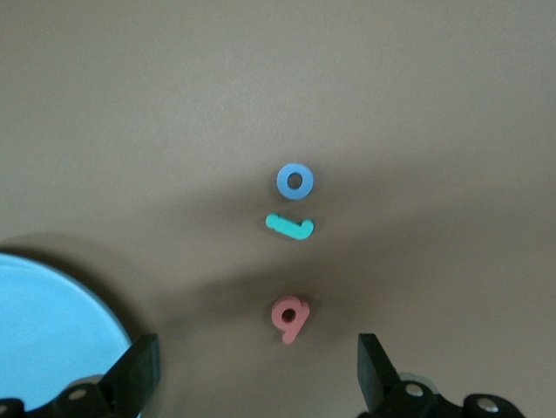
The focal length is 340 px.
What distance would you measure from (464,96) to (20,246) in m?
0.328

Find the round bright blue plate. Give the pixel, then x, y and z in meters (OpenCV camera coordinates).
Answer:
(43, 314), at (-0.169, 0.076, 0.242)

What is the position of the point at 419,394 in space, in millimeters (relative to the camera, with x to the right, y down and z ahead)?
(43, 56, 100)

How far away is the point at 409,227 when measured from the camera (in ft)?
0.805

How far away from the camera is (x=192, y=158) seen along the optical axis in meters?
0.232

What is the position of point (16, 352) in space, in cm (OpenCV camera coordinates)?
(-19.2, 10.5, 24.6)

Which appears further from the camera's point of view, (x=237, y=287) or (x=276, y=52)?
(x=237, y=287)

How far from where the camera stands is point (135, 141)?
9.03 inches

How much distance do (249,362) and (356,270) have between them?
0.109 metres

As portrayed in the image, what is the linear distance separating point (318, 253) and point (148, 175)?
132mm

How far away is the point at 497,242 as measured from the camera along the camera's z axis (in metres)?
0.250

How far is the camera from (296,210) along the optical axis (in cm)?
24.0

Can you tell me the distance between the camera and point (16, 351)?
24.6 cm

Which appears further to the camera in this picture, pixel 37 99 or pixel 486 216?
pixel 486 216

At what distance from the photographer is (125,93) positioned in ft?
0.735

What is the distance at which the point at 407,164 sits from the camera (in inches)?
9.37

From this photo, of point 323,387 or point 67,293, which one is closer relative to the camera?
point 67,293

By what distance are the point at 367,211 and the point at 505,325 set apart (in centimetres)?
14.7
